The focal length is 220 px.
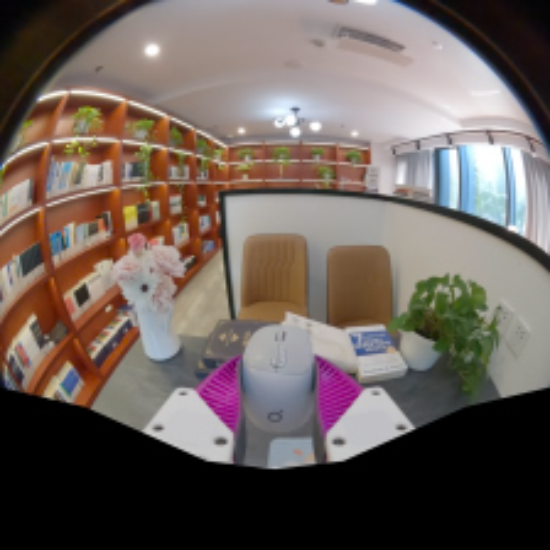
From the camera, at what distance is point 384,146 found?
3.507m

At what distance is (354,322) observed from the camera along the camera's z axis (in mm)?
1106

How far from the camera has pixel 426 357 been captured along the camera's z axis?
432mm

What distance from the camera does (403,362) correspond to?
1.550ft

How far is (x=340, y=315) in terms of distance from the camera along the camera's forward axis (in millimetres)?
1100

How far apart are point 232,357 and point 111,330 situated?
1.679 meters

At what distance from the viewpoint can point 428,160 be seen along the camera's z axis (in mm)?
2489

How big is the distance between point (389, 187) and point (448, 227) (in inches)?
155.34

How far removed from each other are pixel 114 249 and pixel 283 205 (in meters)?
1.524

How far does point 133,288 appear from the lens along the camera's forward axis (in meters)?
0.418

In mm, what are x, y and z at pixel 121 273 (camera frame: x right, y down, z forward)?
(-342, -1, 386)

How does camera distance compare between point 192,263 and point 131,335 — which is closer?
point 131,335

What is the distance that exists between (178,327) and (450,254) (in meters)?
2.346

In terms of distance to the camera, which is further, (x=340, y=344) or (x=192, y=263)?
(x=192, y=263)

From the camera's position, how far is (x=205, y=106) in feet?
6.306

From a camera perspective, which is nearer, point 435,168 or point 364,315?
point 364,315

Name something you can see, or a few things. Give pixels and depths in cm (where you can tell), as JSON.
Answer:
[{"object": "pale grey mouse", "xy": [278, 389], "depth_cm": 12.2}, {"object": "table", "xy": [190, 376], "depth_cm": 49.5}, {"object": "green potted plant", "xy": [450, 320]}]

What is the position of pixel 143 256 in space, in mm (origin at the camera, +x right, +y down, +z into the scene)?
(-304, -41, 426)
